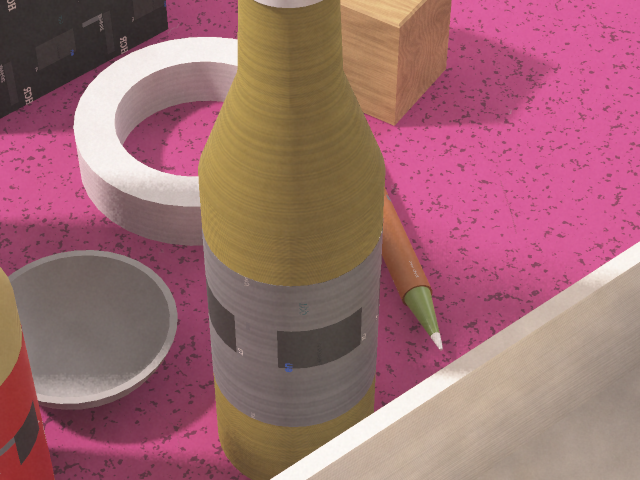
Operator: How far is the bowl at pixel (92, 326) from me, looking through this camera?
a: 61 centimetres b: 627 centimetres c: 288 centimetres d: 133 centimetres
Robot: a
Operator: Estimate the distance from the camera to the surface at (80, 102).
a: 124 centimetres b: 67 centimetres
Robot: b
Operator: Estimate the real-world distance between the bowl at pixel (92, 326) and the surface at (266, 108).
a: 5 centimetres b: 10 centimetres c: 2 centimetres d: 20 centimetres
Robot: d
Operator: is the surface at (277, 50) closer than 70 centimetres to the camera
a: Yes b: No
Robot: a
